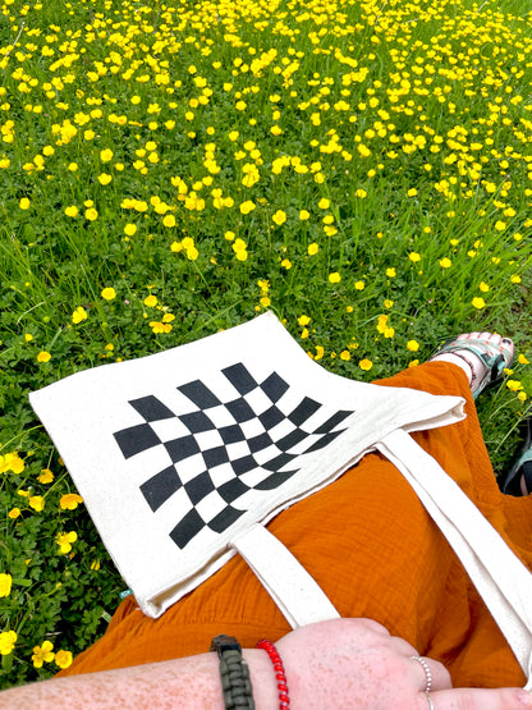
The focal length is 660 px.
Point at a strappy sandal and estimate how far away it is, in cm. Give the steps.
Pixel: (485, 356)
Opposite edges: (444, 343), (509, 366)
Span in the image = sqrt((509 - 444)**2 + (366 - 343)**2) = 69 px
Physical span ~ 12.0 cm
Depth = focal length * physical span / span in the image = 660 * 12.0 / 69 = 114.8 cm
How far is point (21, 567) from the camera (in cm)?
81.2
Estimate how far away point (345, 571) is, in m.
0.649
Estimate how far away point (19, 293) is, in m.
1.098
